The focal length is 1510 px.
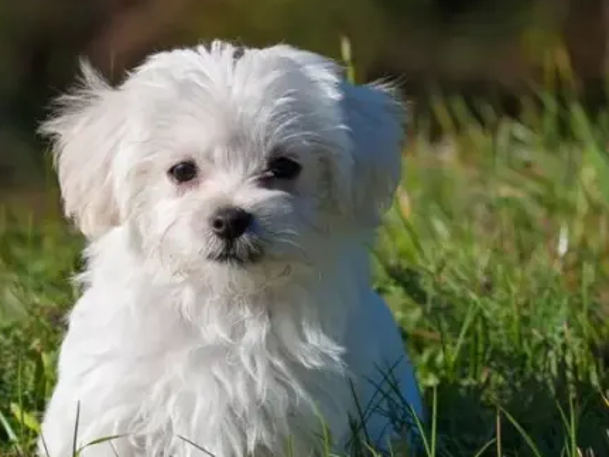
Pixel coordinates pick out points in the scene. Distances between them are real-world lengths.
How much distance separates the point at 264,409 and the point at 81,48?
13156mm

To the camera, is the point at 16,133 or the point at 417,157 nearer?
the point at 417,157

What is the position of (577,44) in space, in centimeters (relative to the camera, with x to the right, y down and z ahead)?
(281, -189, 1565)

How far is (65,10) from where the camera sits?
658 inches

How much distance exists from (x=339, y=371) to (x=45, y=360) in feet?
3.35

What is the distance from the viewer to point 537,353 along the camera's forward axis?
4.28 metres

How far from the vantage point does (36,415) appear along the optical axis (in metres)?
3.90

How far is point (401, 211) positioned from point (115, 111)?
6.02 ft

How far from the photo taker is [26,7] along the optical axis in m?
16.5

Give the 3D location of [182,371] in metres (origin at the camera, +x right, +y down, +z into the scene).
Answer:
(-0.27, 0.32, 3.40)

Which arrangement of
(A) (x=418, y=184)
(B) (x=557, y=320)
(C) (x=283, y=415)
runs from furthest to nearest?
(A) (x=418, y=184), (B) (x=557, y=320), (C) (x=283, y=415)

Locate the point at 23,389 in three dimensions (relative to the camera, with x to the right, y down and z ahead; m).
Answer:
(-0.75, 0.43, 4.04)

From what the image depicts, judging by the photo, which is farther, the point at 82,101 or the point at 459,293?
the point at 459,293

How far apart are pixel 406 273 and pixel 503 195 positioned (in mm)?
1194

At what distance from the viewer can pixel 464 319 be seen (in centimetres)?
447

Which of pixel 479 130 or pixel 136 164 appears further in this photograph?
pixel 479 130

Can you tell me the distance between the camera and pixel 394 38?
50.7ft

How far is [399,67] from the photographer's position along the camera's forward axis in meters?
15.0

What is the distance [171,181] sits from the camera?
3493 millimetres

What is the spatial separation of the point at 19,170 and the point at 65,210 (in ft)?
32.2

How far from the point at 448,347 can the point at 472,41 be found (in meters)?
11.6

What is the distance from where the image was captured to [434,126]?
31.5 feet

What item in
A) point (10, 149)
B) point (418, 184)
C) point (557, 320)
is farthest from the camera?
point (10, 149)
